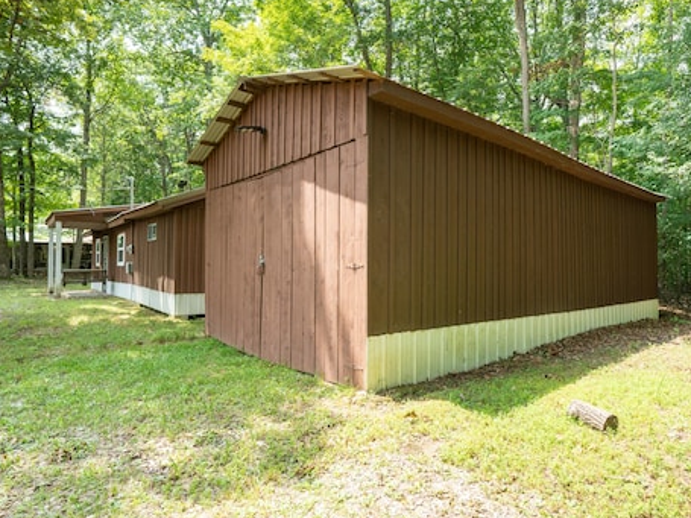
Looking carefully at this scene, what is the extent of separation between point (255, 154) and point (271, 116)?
0.66 m

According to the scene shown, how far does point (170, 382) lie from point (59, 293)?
1181cm

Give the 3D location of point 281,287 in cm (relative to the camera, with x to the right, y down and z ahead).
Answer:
(-78, 36, 561)

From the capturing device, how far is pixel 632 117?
13.5 meters

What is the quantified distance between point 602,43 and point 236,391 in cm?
1358

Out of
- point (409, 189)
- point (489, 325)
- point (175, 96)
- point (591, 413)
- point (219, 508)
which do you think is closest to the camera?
point (219, 508)

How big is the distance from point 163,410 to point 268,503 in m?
1.95

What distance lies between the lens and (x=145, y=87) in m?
23.4

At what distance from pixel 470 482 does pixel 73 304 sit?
12.9 metres

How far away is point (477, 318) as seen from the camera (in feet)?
17.4

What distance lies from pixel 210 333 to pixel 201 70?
18131mm

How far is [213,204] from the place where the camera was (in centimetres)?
788

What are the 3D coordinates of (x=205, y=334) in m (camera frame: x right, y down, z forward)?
(-2.42, 1.33, 8.00)

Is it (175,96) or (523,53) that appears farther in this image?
(175,96)

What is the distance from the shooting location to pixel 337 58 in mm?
15290

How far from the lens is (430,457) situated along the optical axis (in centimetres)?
298

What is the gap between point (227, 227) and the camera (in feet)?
23.9

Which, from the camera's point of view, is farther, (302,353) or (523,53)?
(523,53)

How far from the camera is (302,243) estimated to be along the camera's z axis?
5.20 m

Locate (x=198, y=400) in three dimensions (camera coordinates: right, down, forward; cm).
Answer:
(-140, 136, 440)

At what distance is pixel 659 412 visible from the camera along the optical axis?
351cm

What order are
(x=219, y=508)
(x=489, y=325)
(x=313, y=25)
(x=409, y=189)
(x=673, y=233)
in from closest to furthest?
(x=219, y=508)
(x=409, y=189)
(x=489, y=325)
(x=673, y=233)
(x=313, y=25)

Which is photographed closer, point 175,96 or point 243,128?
point 243,128
